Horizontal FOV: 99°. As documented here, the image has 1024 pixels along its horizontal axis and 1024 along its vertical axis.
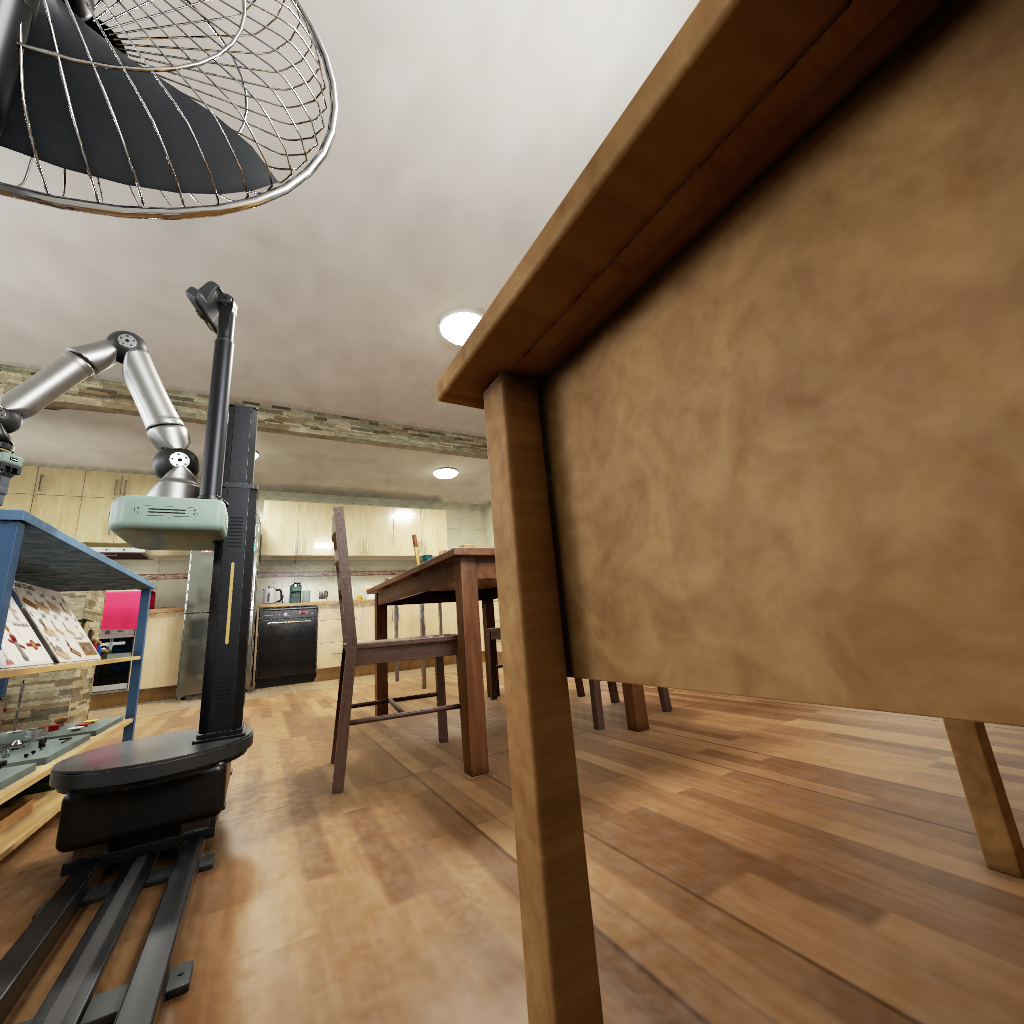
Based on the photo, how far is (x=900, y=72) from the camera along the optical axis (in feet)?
0.684

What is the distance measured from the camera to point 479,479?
6.042 meters

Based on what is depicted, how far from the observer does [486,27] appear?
4.822 ft

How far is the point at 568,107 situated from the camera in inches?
67.72

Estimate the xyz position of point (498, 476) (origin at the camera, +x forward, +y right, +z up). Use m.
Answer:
(0.441, -0.014, 0.036)

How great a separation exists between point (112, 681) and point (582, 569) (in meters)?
5.599

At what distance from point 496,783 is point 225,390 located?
1.462 m

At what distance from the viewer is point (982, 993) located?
531 millimetres

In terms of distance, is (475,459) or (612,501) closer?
(612,501)

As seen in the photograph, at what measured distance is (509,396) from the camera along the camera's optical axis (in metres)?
0.446

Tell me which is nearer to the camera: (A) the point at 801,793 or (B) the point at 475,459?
(A) the point at 801,793

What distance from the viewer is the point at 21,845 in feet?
3.916

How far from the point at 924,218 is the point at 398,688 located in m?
4.162

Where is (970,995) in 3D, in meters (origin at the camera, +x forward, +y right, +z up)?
(0.530, 0.558, -0.588)

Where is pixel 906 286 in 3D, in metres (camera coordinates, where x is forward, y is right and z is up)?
(0.202, 0.183, 0.105)

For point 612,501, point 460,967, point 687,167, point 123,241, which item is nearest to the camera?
point 687,167

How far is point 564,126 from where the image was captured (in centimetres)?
178.6

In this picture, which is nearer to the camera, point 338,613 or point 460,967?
point 460,967

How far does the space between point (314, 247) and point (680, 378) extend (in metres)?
2.575

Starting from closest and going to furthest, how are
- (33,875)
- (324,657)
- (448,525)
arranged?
(33,875) < (324,657) < (448,525)

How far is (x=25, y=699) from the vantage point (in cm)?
258.8

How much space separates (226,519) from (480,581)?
1535 mm

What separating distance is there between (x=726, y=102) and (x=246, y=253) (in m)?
2.743
